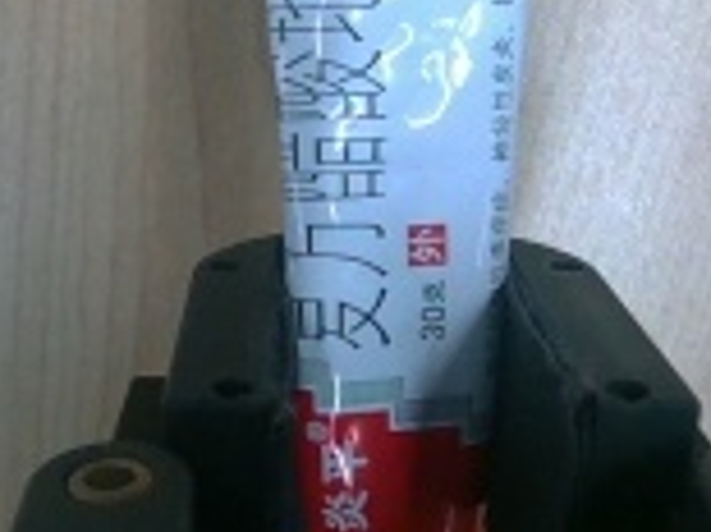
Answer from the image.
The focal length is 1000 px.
### Quick one: depth of pixel (543, 190)?
A) 12.4 centimeters
B) 8.2 centimeters
A

### Quick one: depth of pixel (2, 116)?
A) 12.0 centimeters
B) 24.4 centimeters
C) 17.1 centimeters
D) 34.8 centimeters
A

### Quick one: depth of pixel (364, 364)?
A) 7.7 centimeters
B) 14.3 centimeters
C) 26.6 centimeters
D) 4.1 centimeters
A

